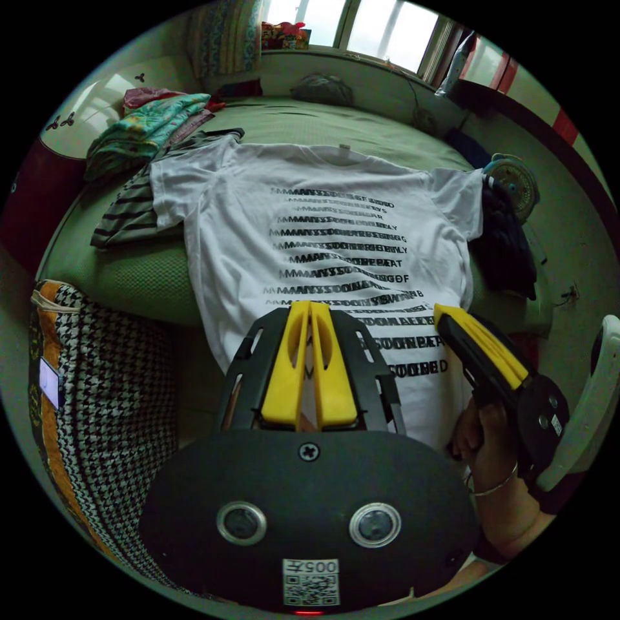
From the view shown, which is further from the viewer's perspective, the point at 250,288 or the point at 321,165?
the point at 321,165

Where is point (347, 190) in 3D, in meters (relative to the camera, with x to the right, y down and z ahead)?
(0.077, -0.279, 0.350)

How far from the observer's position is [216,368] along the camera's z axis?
62.2 centimetres

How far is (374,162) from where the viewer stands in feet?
1.248

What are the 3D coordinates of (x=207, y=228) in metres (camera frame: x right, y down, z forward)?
(-0.183, -0.149, 0.263)

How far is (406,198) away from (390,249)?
8.33 inches

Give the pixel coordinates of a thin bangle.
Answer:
(495,488)

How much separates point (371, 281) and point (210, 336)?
0.921 feet

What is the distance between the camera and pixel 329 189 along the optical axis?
13.49 inches

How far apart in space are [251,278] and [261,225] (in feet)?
0.352

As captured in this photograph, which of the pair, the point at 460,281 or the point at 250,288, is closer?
the point at 250,288

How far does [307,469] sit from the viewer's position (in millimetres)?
42

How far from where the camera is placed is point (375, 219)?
329 millimetres

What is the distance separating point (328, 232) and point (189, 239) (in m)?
0.246

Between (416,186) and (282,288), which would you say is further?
(416,186)

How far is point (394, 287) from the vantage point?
0.951ft

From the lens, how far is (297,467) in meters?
0.043

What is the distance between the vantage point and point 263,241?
29.4 centimetres
